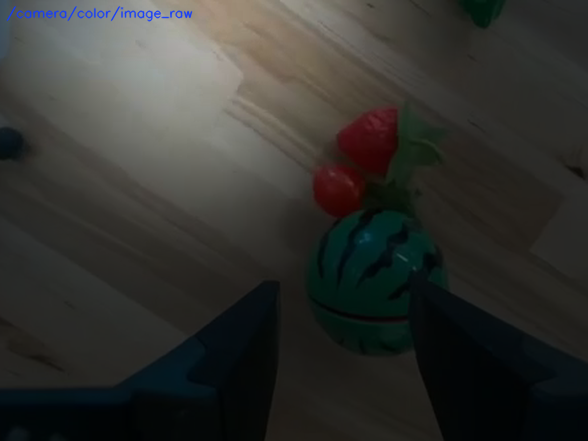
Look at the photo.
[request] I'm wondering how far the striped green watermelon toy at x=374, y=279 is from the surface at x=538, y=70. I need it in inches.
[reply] 5.6 inches
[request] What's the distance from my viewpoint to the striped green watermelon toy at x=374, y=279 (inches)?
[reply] 6.5 inches
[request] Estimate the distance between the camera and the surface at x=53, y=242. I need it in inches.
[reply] 8.7 inches
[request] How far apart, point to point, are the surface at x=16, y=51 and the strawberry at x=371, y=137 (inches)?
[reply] 7.1 inches
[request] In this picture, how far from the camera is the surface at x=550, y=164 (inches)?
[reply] 8.4 inches
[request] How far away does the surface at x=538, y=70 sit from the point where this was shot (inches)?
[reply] 8.3 inches
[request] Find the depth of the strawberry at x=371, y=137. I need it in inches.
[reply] 7.6 inches
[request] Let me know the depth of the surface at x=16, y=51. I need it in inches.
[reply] 8.6 inches
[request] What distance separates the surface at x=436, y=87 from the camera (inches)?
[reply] 8.4 inches
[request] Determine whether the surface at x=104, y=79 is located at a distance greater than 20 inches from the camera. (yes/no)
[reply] no
